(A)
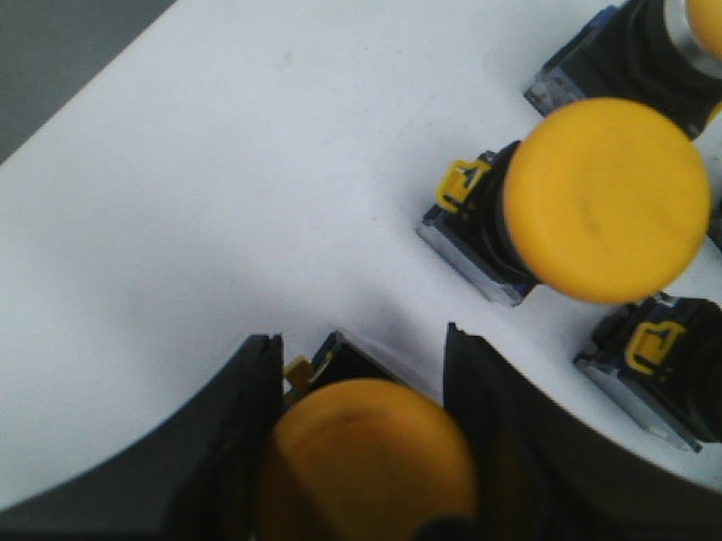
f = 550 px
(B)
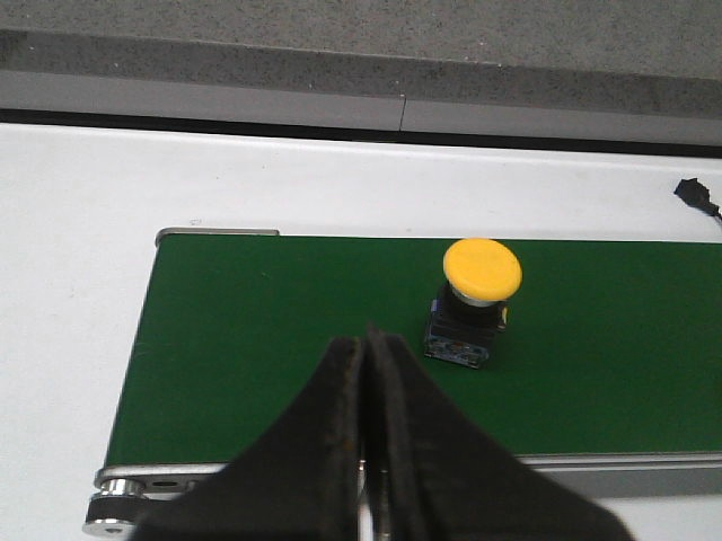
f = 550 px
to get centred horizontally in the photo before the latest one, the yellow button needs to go left.
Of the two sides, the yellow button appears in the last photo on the right.
